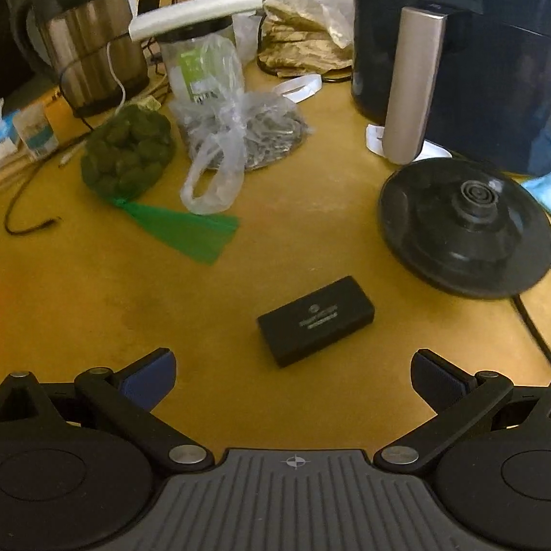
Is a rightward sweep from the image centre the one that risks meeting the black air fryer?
yes
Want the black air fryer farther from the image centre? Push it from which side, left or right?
left
